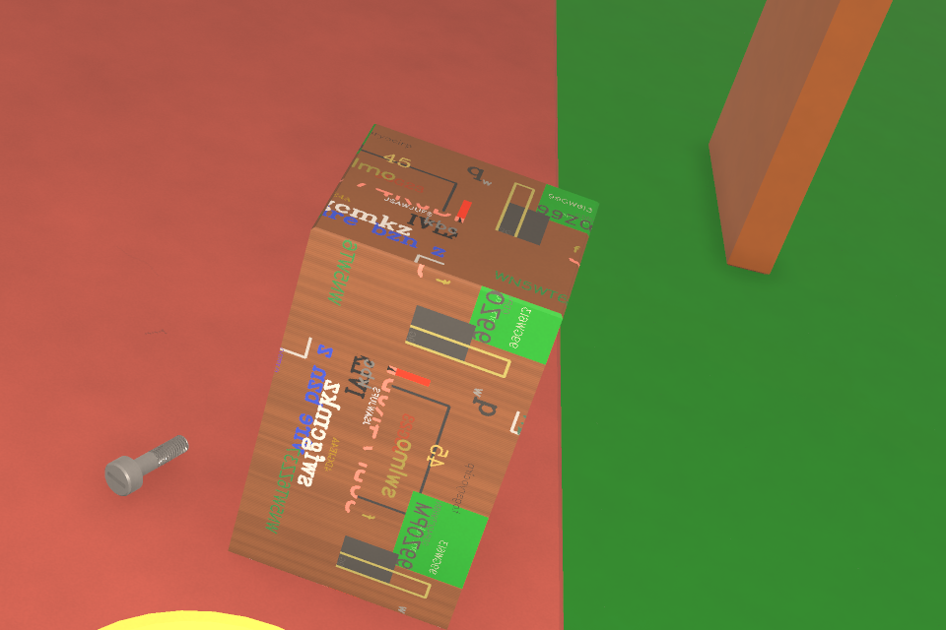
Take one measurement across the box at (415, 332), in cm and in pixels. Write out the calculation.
Physical size ≈ 13.6 cm
Endpoints: (324, 585), (478, 159)
Apparent size = √((478 − 324)² + (585 − 159)²) = 453 px
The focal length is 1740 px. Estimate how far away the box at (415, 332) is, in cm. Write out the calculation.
Distance from the camera = focal length × physical size ÷ apparent size = 1740 × 13.6 ÷ 453 = 52.2 cm
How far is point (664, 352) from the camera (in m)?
2.203
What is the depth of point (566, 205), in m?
0.504
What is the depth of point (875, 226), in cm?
262.7
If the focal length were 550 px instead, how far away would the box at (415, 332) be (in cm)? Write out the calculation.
Distance from the camera = focal length × physical size ÷ apparent size = 550 × 13.6 ÷ 453 = 16.5 cm
